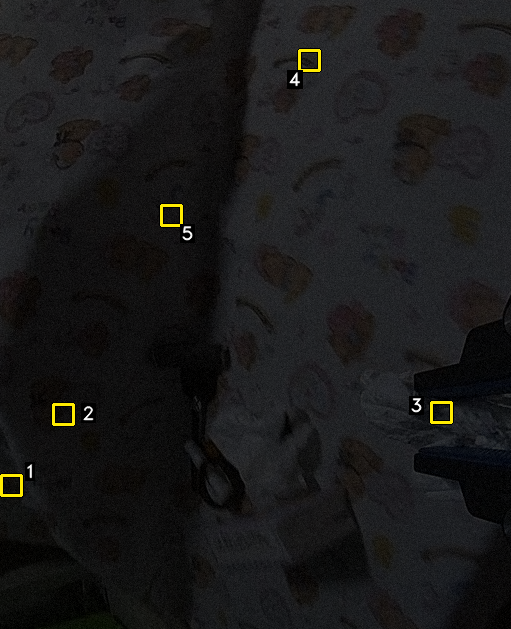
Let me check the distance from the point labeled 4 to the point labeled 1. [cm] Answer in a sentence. The segment joining the point labeled 4 and the point labeled 1 has a length of 44.5 cm.
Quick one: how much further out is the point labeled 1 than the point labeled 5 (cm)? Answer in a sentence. Subtracting the depth of the point labeled 5 from that of the point labeled 1 gives 9.0 cm.
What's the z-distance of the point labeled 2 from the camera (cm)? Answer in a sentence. The estimated depth of the point labeled 2 from the camera is 28.2 cm.
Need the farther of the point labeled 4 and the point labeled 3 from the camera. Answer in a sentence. Depth comparison of the point labeled 4 and the point labeled 3: the farther is the point labeled 4.
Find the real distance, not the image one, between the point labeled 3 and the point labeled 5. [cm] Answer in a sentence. distance from the point labeled 3 to the point labeled 5 is roughly 23.1 cm
